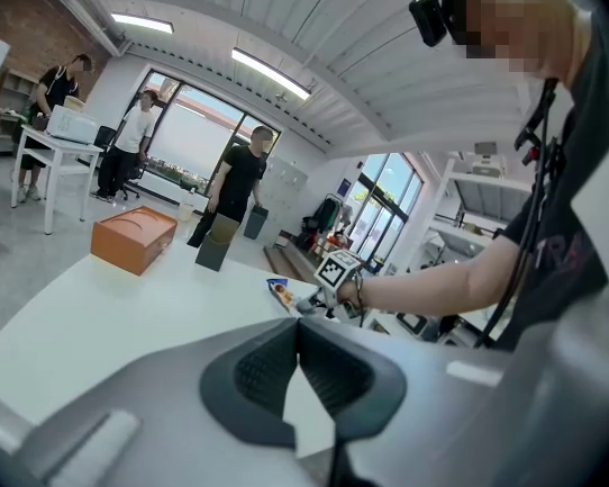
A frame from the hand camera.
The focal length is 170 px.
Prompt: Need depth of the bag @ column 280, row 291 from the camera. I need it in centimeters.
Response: Roughly 50.9 cm

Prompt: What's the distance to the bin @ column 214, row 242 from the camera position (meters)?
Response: Roughly 0.484 m

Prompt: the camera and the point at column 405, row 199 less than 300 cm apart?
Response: No

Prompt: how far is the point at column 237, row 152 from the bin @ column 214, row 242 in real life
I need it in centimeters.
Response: Roughly 129.0 cm

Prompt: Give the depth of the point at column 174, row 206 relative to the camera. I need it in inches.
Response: Roughly 119.6 in

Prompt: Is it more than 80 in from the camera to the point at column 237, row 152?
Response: No

